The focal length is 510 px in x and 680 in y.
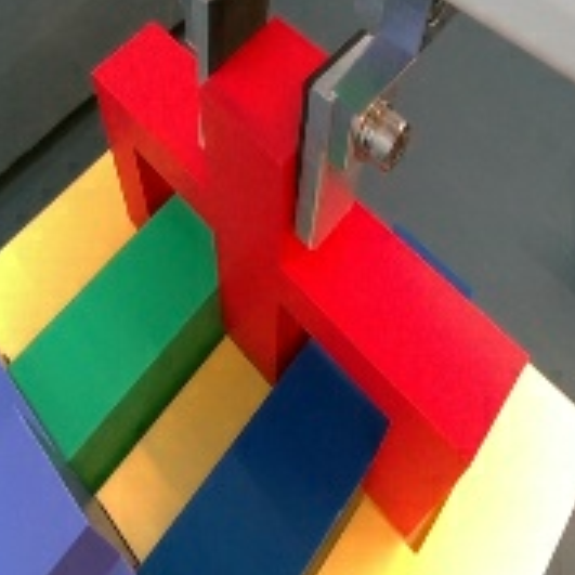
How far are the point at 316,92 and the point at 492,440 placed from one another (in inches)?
5.61

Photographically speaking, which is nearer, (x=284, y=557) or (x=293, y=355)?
(x=284, y=557)

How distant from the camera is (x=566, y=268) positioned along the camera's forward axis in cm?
30.8

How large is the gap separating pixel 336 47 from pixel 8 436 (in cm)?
31.7

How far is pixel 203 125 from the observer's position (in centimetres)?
15.0

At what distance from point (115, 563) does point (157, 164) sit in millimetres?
107

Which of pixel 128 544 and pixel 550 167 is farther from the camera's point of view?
pixel 550 167

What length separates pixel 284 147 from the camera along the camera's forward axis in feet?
0.421

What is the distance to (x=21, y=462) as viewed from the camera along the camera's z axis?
115mm

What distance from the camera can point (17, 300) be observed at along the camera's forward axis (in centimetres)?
21.4

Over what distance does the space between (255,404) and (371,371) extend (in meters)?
0.071

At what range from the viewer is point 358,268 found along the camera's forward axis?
15.7cm

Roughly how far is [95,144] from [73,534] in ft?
0.825

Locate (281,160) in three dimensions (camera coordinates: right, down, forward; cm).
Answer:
(-0.2, -2.4, 12.7)

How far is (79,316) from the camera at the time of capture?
0.184 m

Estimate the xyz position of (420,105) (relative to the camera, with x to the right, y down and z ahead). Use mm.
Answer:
(90, -93, 353)

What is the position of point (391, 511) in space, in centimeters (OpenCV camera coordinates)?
(3.7, 6.0, 18.6)

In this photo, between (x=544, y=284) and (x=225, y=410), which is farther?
(x=544, y=284)

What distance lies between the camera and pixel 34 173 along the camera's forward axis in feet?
1.015

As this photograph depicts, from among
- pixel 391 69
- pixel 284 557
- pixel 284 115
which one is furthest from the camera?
pixel 284 557

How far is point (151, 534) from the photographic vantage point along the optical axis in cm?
18.3

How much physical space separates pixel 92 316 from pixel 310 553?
3.89 inches

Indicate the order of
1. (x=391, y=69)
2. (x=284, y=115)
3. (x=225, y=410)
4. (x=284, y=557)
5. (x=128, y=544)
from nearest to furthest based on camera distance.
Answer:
(x=391, y=69)
(x=284, y=115)
(x=284, y=557)
(x=128, y=544)
(x=225, y=410)
